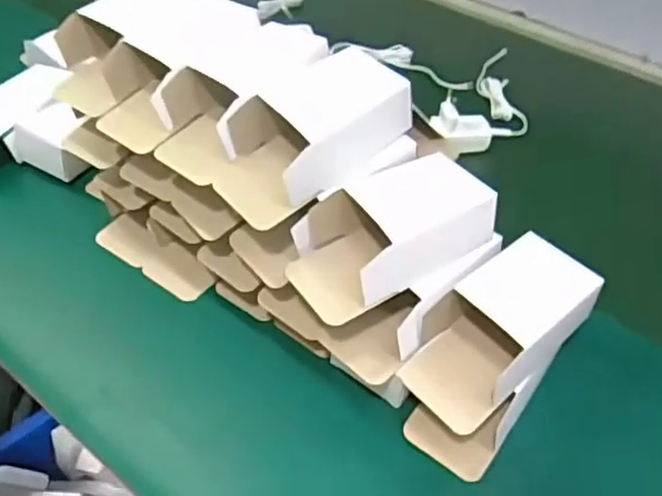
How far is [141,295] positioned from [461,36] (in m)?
0.567

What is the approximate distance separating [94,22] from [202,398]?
12.73 inches

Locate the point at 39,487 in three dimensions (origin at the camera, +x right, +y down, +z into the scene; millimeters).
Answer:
(-376, 309, 864)

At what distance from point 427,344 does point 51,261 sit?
34.4 cm

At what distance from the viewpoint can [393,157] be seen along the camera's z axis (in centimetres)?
50.3

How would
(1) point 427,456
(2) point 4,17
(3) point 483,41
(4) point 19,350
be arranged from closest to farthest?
(1) point 427,456
(4) point 19,350
(3) point 483,41
(2) point 4,17

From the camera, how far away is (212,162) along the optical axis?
0.493 m

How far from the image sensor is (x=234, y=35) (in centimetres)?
53.4

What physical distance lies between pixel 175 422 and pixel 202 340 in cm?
7.9

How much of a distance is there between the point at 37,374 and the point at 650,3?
1.126 meters

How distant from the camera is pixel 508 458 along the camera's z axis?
469 mm

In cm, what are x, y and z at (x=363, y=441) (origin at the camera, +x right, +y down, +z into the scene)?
(2.3, 13.7, 47.6)

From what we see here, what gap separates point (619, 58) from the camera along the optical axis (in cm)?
86.9

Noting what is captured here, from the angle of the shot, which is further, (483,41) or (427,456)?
(483,41)

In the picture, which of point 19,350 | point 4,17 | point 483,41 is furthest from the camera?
point 4,17

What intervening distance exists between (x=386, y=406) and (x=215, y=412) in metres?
0.125

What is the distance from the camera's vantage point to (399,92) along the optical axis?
486 millimetres

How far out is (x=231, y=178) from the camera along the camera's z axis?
1.570ft

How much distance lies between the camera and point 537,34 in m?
0.900

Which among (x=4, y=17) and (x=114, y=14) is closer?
(x=114, y=14)

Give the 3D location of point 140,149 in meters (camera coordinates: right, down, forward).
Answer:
(-0.144, -0.074, 0.505)

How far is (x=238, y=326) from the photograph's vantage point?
21.62 inches
